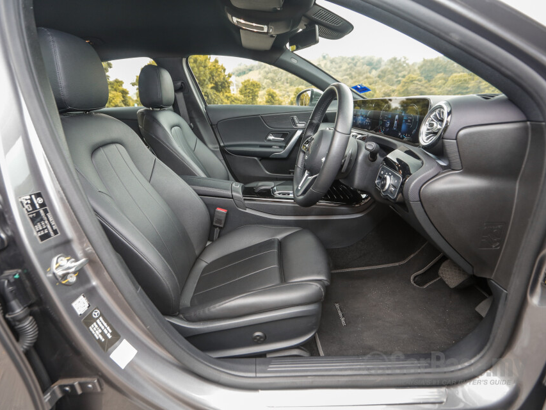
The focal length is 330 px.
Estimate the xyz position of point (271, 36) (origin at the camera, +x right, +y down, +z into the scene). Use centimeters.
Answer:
(-1, -126, 246)

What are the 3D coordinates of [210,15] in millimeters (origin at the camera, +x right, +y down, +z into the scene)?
(-457, -1393, 2397)

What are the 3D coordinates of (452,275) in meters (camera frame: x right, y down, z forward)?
(0.80, 0.31, 1.48)

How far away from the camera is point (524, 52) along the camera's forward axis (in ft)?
2.27

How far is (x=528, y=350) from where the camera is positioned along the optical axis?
2.63 feet

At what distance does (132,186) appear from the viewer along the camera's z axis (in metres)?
1.21

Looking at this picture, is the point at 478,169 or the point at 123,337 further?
the point at 478,169

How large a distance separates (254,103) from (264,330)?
2.28 meters

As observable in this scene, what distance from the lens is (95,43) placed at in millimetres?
2551

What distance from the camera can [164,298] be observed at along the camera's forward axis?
1.03m

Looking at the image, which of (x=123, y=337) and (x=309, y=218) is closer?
(x=123, y=337)

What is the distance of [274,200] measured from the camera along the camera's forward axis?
1.71 meters

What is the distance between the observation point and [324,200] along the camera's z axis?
5.75 ft

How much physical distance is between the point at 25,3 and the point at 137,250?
625 millimetres

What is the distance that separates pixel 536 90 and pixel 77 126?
1.26 meters

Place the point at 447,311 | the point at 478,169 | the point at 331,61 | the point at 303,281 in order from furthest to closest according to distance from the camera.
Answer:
the point at 331,61
the point at 447,311
the point at 303,281
the point at 478,169

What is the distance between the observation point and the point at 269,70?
109 inches

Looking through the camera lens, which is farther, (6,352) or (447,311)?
(447,311)

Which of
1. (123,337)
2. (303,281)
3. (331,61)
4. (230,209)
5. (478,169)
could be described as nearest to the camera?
(123,337)

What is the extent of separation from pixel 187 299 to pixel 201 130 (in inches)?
77.7

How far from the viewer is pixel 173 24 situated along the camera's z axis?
2.49 metres

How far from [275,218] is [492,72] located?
1.12 m

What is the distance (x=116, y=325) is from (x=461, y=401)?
2.85 ft
